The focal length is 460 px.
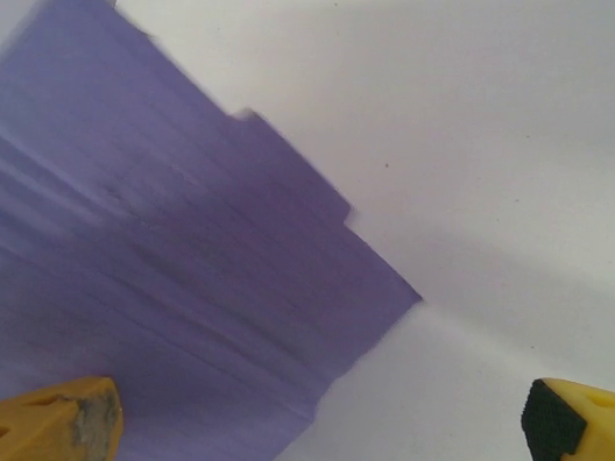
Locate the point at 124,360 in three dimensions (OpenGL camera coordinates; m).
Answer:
(-0.039, -0.028, -0.098)

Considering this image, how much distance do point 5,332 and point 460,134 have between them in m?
0.216

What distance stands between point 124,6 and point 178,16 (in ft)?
0.582

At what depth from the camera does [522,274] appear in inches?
8.02

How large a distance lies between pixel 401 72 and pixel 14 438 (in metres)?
0.260

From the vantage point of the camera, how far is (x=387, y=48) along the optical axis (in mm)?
283

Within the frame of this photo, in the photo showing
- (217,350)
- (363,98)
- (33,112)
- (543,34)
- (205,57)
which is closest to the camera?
(33,112)

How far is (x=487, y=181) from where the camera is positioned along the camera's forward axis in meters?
0.223

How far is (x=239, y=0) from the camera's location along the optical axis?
16.33 inches

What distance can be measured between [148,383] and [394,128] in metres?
0.210

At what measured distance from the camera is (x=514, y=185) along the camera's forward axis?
213mm

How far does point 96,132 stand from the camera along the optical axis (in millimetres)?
88

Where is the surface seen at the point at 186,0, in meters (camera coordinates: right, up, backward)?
(-0.129, 0.247, -0.488)

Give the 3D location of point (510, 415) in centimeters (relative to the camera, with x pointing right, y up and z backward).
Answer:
(8.9, -8.1, -19.6)

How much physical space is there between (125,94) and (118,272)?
1.40 inches

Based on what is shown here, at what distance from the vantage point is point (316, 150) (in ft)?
1.018

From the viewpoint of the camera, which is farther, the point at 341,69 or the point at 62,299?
the point at 341,69

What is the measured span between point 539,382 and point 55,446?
3.49 inches

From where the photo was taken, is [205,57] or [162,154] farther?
[205,57]

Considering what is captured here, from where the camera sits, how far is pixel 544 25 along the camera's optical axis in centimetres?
21.7

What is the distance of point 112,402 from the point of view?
0.308 feet

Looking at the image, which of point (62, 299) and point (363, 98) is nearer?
point (62, 299)

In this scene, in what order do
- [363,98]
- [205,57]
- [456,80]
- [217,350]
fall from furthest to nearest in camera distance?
[205,57] > [363,98] > [456,80] > [217,350]
